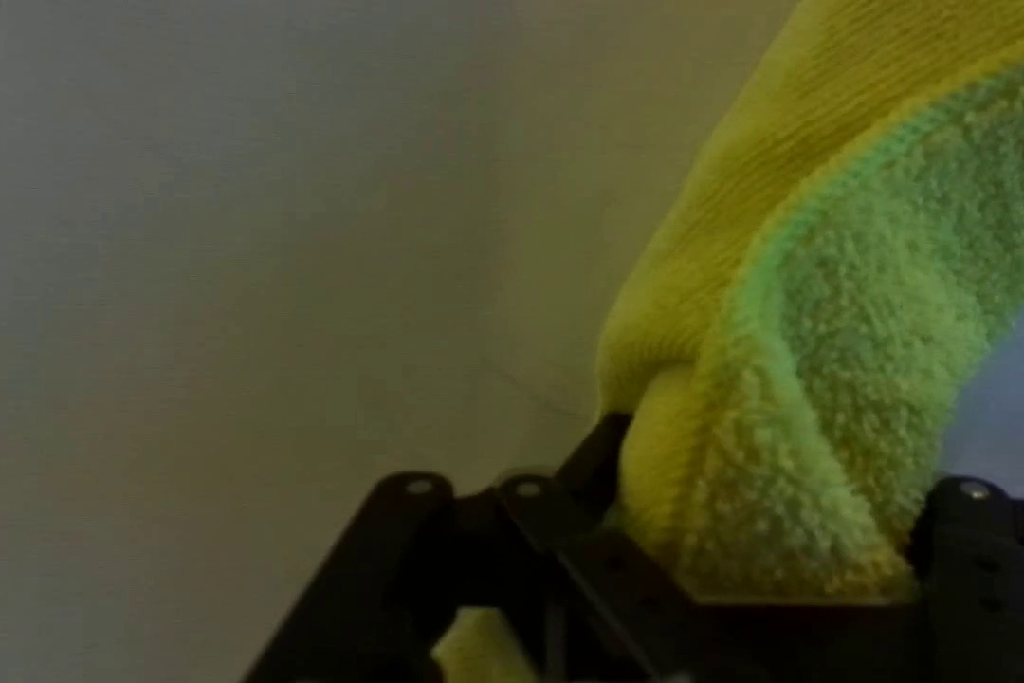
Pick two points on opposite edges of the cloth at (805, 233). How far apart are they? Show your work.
Actual size ~ 6.5 cm
Edges: (689, 175), (1002, 333)
Size in the image = sqrt((1002 - 689)**2 + (333 - 175)**2) = 351 px
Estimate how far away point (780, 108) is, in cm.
13.0
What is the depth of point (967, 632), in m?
0.08
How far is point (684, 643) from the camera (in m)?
0.08
